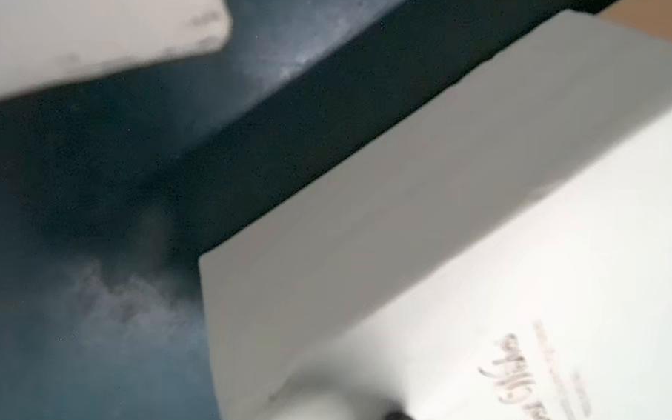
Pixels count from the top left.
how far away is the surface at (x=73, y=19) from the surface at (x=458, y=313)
7.5 centimeters.
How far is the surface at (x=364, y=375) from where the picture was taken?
8.7 centimeters.
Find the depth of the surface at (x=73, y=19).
6.8 centimeters.
